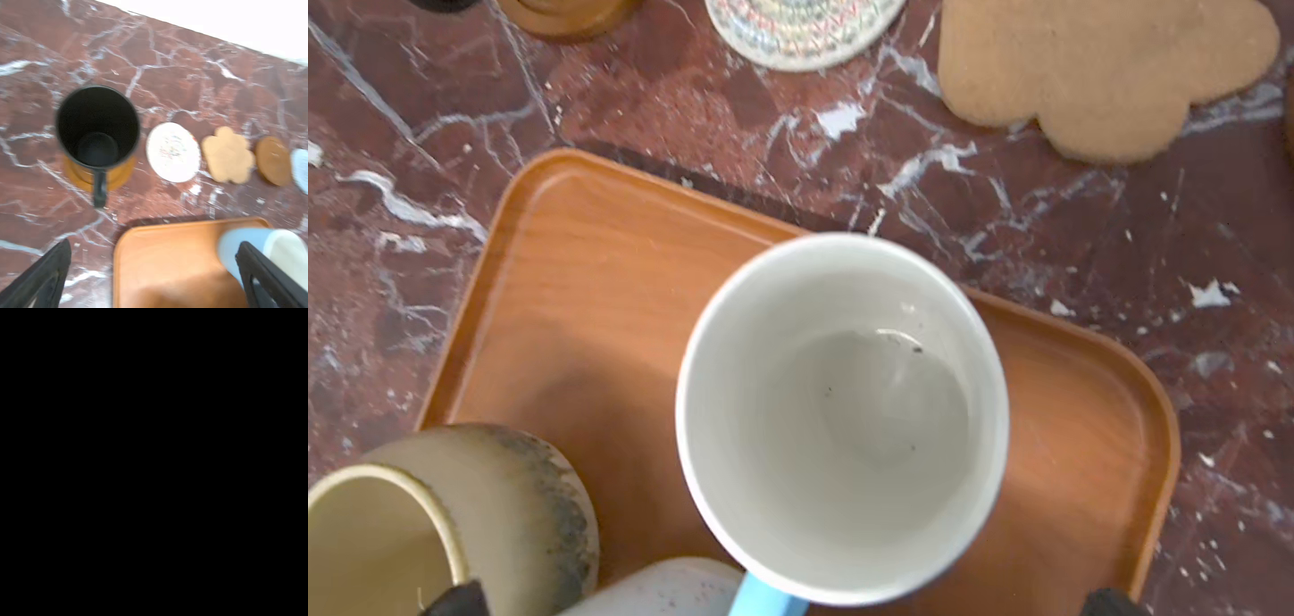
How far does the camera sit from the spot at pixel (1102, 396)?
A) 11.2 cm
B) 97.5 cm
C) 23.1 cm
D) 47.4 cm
C
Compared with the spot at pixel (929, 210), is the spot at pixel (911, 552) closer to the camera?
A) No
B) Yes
B
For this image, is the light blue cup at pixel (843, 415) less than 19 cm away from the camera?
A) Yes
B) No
B
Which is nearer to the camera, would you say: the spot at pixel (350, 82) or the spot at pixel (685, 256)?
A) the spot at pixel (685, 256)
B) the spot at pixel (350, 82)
A
